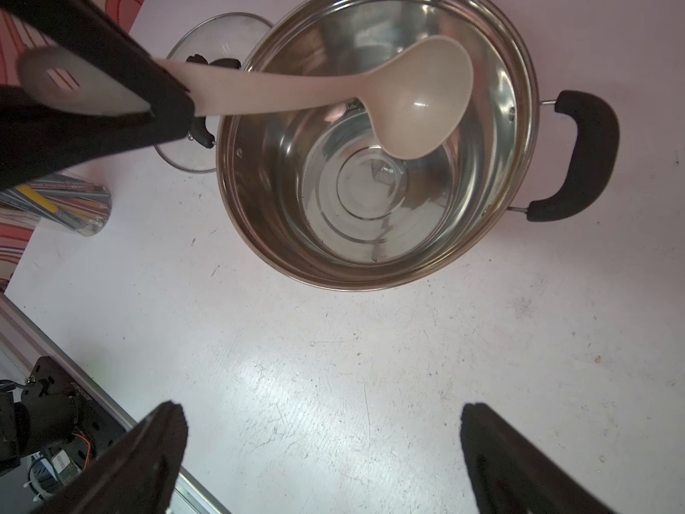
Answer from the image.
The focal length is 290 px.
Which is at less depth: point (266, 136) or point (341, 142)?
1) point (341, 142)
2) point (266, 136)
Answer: 2)
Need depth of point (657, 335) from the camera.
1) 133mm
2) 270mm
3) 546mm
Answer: 2)
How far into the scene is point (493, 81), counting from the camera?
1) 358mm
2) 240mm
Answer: 2)
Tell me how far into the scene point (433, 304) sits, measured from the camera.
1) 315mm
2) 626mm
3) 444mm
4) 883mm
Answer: 1)
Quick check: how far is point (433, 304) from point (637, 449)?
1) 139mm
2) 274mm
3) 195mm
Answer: 3)
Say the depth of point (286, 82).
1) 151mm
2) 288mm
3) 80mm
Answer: 1)
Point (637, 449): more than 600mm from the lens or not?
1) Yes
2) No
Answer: 2)
